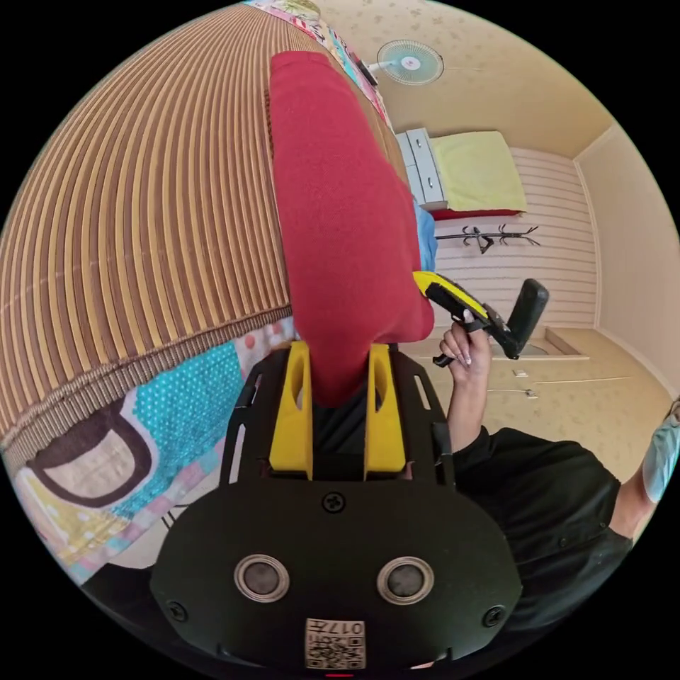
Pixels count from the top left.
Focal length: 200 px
How far apart, point to point, are the spot at pixel <465, 253> and the spot at pixel <207, 295> in m?
About 2.98 meters
Measure the straight-line distance from the spot at pixel <473, 270> to the spot at pixel <429, 185>. [m]
About 1.26 meters
What's the distance from my viewpoint to the spot at pixel <465, 253> in m?
About 2.21 meters
the spot at pixel <207, 295> or the spot at pixel <455, 275> nearer to camera
The spot at pixel <207, 295>
Camera-wise, the spot at pixel <429, 185> or the spot at pixel <473, 270>, which is closer?
The spot at pixel <429, 185>
For this image, determine the depth of the spot at pixel <219, 431>. [m]
About 0.15 meters
